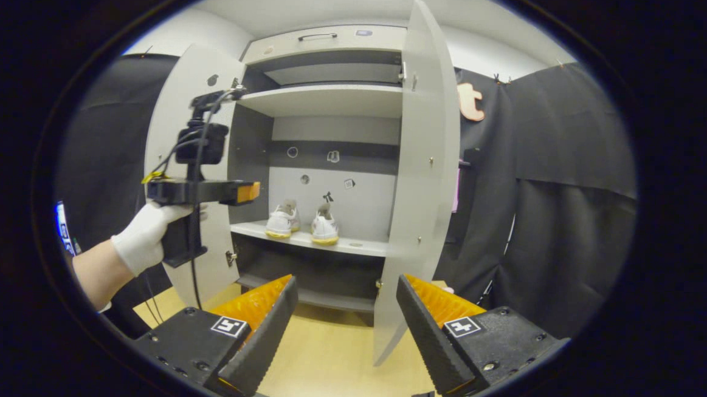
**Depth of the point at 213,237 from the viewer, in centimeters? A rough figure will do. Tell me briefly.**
The point at 213,237 appears at a camera distance of 42 centimeters.

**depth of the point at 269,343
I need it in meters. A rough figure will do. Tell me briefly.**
The range from the camera to the point at 269,343 is 0.07 meters.

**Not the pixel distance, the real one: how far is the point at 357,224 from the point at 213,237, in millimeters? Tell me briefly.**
Measured point to point, the point at 357,224 and the point at 213,237 are 506 millimeters apart.

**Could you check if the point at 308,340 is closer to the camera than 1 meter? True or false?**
True.

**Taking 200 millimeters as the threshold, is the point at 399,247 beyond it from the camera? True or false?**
True.

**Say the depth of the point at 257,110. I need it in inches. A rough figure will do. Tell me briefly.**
In this image, the depth of the point at 257,110 is roughly 22 inches.

